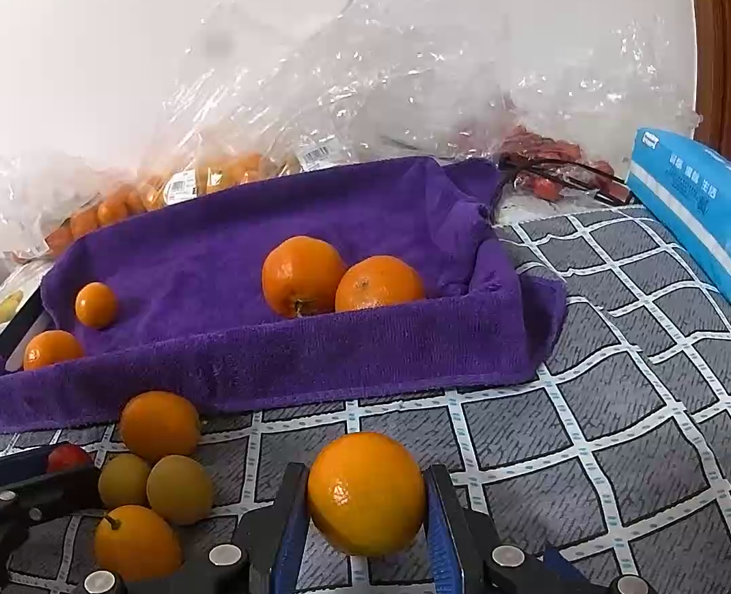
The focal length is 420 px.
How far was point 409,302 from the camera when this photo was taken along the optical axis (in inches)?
6.45

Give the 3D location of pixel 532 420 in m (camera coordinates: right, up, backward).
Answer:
(0.065, -0.046, -0.149)

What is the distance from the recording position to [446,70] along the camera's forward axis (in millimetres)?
298

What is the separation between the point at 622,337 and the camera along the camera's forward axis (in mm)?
164

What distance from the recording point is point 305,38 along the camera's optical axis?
387 mm

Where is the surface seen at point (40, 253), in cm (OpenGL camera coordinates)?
(-39.5, 7.3, -40.3)

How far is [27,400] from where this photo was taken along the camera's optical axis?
0.17 meters

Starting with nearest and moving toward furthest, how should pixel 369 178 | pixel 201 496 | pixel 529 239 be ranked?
pixel 201 496, pixel 529 239, pixel 369 178

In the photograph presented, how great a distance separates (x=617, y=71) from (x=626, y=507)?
0.41 meters

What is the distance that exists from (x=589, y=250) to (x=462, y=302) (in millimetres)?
137

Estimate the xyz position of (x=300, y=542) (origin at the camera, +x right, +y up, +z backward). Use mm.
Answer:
(-15, -56, -84)

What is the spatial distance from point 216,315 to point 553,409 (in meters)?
0.19

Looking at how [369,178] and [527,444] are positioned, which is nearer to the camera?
[527,444]

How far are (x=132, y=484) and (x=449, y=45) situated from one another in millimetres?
342

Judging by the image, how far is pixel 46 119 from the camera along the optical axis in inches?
17.69

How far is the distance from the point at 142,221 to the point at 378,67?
0.24m

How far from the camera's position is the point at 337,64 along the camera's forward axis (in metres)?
0.35

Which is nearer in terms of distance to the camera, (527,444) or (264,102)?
(527,444)

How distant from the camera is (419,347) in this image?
16.4 cm

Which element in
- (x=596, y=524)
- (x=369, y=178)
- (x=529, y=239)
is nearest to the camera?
(x=596, y=524)

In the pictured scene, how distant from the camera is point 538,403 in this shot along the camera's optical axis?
0.16m

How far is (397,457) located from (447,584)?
0.120ft

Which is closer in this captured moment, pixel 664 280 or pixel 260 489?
pixel 260 489
